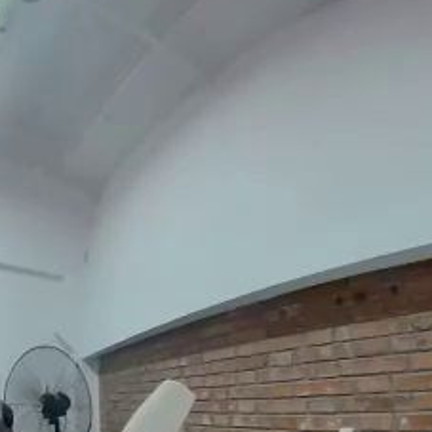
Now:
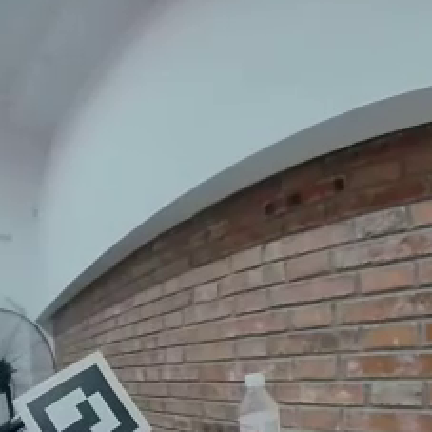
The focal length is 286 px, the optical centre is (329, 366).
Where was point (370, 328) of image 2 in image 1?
[417, 395]
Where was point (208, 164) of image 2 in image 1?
[296, 265]
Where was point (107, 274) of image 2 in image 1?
[172, 329]
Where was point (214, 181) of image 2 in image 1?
[300, 279]
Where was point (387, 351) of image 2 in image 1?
[430, 411]
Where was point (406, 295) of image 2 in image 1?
out of view
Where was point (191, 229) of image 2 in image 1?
[266, 305]
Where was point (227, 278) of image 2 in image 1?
[301, 350]
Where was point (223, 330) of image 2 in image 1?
[297, 390]
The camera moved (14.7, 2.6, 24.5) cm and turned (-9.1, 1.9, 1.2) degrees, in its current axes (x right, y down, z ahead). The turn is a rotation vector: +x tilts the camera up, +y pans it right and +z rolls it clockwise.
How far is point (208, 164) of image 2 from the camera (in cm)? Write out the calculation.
Same point in image 1: (296, 265)
Lens distortion: too large to triangulate
Depth by eye ≈ 57.2 cm
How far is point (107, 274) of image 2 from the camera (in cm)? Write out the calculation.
Same point in image 1: (172, 329)
Lens distortion: too large to triangulate
Depth by eye ≈ 115.5 cm
